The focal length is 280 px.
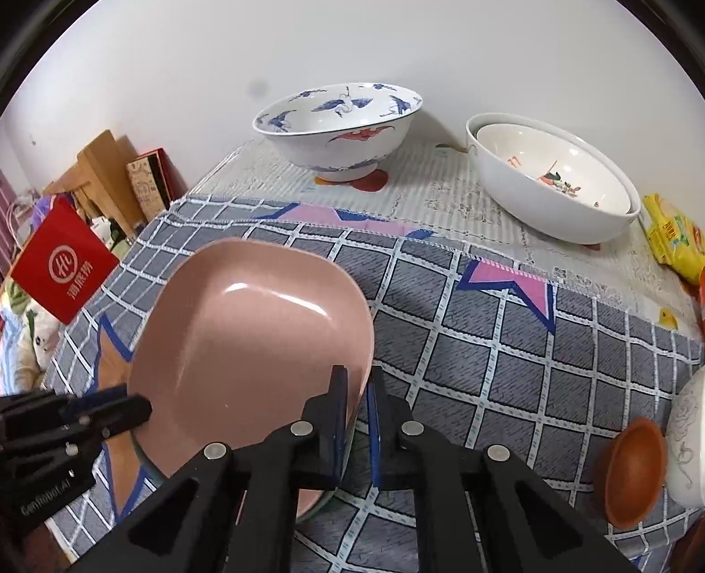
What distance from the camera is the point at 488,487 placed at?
5.2 centimetres

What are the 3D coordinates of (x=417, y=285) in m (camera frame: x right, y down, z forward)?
(0.044, -0.001, 0.185)

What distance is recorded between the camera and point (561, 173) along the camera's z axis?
24.7 centimetres

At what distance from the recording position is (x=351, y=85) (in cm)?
29.7

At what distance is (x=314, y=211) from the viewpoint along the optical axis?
246mm

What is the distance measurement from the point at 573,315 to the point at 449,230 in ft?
0.415

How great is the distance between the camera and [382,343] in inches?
6.66

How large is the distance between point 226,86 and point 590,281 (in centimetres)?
56.5

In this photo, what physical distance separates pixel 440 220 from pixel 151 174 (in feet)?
2.125

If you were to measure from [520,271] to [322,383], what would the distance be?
0.160 m

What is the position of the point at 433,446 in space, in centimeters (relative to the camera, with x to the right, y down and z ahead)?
(2.2, 4.4, 6.6)

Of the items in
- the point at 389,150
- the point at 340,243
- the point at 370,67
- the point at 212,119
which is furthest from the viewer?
the point at 212,119

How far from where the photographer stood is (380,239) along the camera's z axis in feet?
0.666

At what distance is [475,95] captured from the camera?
264 mm

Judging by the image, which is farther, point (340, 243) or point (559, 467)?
point (340, 243)

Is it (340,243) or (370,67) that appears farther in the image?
(370,67)

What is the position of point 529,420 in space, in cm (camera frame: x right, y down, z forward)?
(10.7, 7.9, 12.8)

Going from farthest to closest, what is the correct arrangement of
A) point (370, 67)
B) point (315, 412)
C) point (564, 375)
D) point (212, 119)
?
point (212, 119), point (370, 67), point (564, 375), point (315, 412)

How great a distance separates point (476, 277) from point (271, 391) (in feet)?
0.502

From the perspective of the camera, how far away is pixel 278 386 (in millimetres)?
139

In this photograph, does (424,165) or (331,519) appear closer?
(331,519)

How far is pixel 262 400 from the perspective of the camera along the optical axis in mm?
135

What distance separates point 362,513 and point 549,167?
38.1 cm
